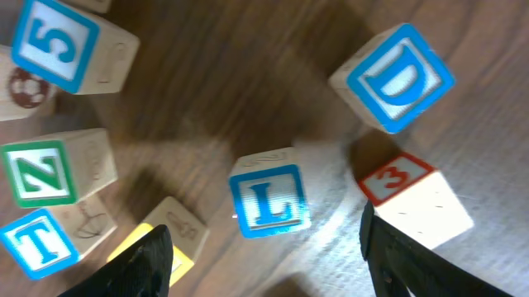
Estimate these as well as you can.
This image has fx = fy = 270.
Query: If this picture were rotated 90 degrees clockwise, which of the yellow block at [183, 263] or the green-edged block at [37, 166] would be further left?
Result: the yellow block
Query: In a per-half count of items, which half's total, right or left, does the green-edged block at [37, 166] add to?
Result: left
Query: From the camera's view, to catch the green-edged block at [37, 166] before it topples sideways into the yellow block at [183, 263], put the support on its left or right side?
Result: right
